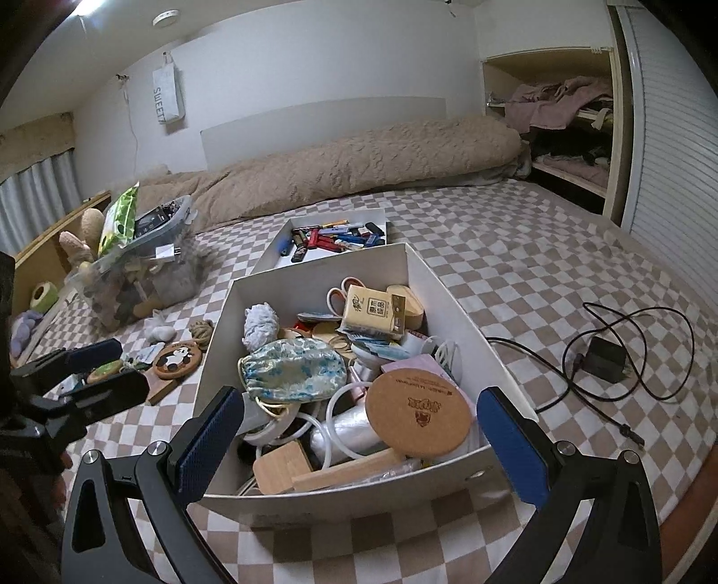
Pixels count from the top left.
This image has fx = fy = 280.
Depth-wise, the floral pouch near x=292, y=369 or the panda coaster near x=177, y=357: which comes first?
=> the floral pouch
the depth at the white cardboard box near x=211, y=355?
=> roughly 10.1 inches
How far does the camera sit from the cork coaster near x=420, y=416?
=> roughly 8.5 inches
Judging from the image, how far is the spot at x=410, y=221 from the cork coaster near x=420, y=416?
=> roughly 24.2 inches
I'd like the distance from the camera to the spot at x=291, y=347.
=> roughly 11.2 inches
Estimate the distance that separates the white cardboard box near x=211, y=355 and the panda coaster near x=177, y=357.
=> roughly 8.2 inches
